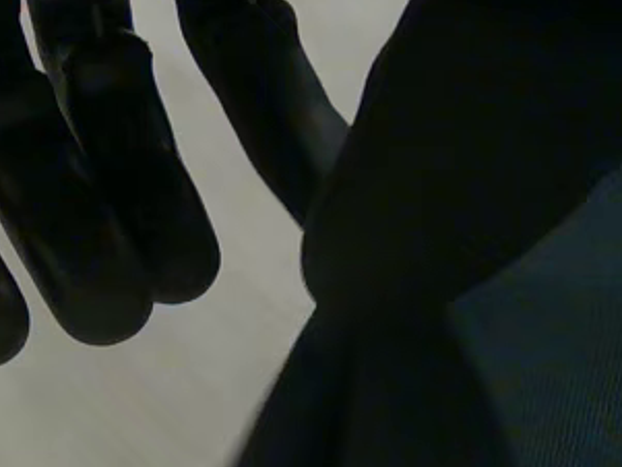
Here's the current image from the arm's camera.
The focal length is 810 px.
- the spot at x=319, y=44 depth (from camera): 27.5 inches
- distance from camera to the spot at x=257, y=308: 23.8 inches
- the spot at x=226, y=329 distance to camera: 23.2 inches
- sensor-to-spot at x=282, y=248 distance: 24.7 inches
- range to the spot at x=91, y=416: 20.7 inches
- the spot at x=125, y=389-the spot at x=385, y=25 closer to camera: The spot at x=125, y=389
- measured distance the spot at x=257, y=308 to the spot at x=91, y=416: 5.9 inches
